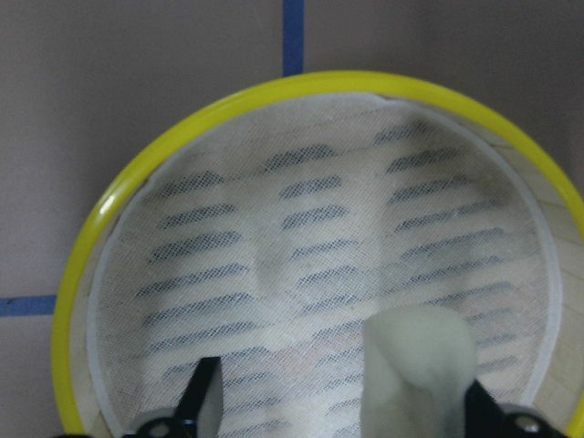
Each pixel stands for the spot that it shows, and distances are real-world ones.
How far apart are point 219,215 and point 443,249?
10.6 cm

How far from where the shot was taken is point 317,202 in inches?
7.52

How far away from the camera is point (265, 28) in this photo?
0.635 ft

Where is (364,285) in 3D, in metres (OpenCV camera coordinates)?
(0.032, 0.032, 0.200)

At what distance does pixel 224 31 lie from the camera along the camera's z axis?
0.192 m

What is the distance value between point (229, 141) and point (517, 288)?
0.152m

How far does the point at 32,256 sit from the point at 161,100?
0.099m

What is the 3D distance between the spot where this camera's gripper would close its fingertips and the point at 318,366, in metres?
0.047

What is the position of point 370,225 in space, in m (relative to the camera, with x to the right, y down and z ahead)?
(0.034, 0.004, 0.195)

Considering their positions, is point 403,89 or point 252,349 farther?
point 252,349

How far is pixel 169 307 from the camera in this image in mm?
191

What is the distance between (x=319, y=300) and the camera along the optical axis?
19.9 cm

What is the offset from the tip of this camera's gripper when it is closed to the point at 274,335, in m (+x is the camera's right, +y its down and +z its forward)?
(-0.022, -0.003, 0.040)

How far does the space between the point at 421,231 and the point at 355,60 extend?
8.6cm

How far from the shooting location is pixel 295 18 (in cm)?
19.4

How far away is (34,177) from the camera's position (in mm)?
198

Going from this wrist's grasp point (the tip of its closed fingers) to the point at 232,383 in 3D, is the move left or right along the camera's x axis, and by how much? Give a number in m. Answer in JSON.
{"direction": "left", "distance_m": 0.042}

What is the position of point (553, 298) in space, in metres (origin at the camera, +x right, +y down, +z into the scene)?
(0.120, 0.038, 0.196)

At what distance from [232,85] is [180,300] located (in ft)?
0.336

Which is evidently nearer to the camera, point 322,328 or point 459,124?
point 459,124

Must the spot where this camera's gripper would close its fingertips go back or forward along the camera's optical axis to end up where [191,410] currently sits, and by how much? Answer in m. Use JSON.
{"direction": "back", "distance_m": 0.045}

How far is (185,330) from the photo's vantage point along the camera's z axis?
0.194m

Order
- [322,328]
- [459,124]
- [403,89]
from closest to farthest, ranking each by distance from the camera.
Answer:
[403,89] < [459,124] < [322,328]

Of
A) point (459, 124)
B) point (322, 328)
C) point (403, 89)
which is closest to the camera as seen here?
point (403, 89)

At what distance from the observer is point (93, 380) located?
0.182 metres

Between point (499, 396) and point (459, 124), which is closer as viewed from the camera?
point (459, 124)

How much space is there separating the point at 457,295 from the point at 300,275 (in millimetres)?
77
